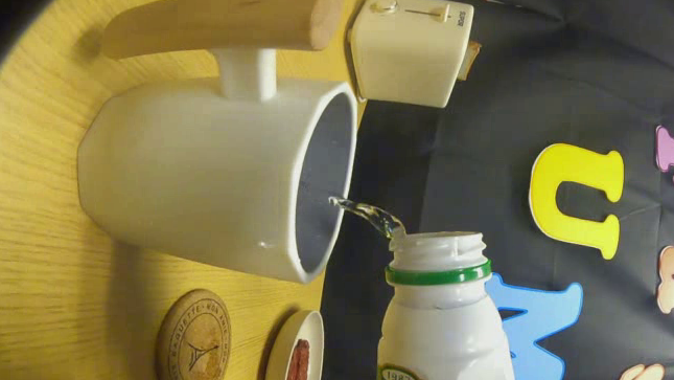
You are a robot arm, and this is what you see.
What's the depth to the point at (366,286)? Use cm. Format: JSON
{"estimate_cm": 70.8}
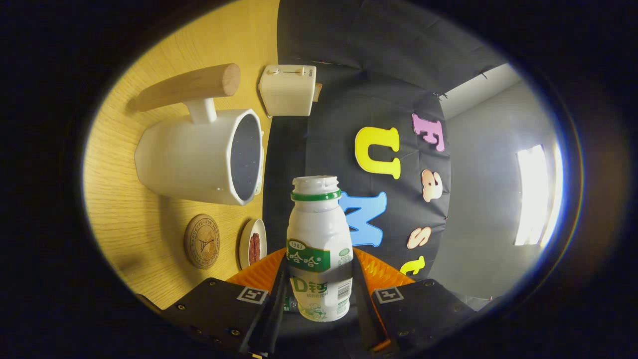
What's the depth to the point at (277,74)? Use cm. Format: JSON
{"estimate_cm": 33.5}
